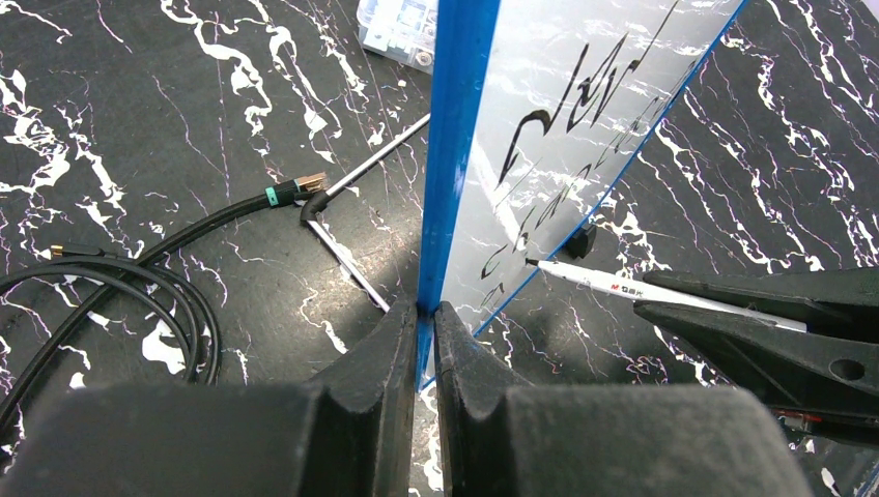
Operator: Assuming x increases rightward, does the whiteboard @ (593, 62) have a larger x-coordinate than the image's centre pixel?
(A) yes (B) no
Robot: A
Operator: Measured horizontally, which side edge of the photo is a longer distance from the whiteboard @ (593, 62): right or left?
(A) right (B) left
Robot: B
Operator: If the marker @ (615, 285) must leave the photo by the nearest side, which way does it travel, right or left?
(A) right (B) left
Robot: A
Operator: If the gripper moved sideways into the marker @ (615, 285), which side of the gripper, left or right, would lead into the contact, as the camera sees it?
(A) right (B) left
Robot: A
